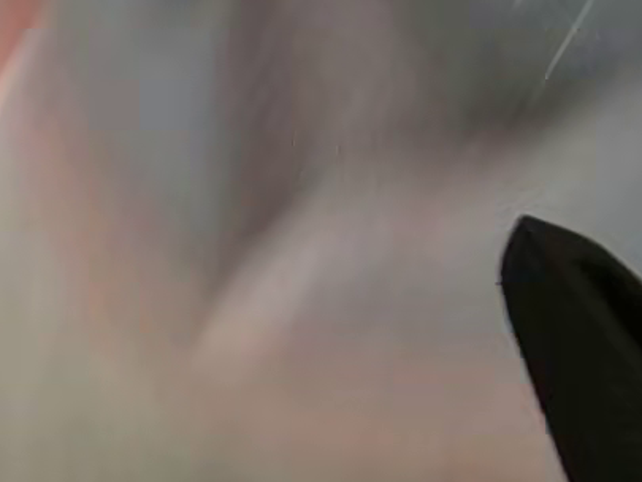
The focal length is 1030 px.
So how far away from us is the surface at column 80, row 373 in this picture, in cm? About 49 centimetres
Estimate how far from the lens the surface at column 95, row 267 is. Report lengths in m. About 0.49 metres
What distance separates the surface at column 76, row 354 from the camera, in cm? About 49 centimetres
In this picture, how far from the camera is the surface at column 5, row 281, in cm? About 48 centimetres
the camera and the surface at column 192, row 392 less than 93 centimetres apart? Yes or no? Yes
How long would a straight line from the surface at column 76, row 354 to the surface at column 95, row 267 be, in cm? About 4 centimetres
